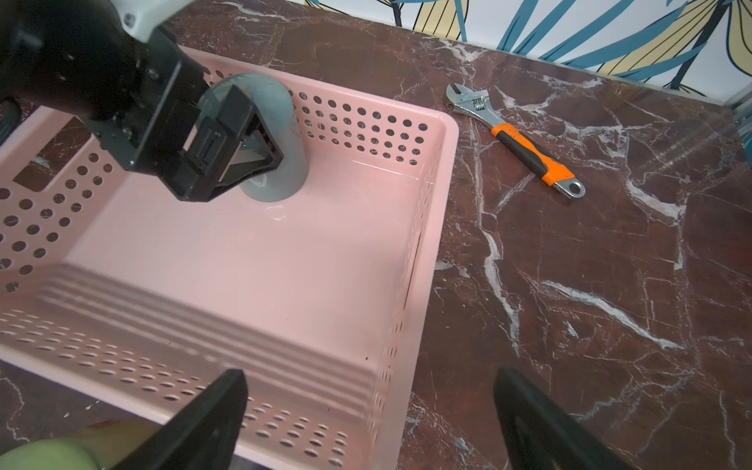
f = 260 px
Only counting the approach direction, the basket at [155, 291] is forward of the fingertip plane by 5in.
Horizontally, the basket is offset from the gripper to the left.
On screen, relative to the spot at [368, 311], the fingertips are lower.
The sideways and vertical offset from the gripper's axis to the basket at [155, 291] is 8in to the left and 3in down.
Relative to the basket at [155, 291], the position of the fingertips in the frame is lower.
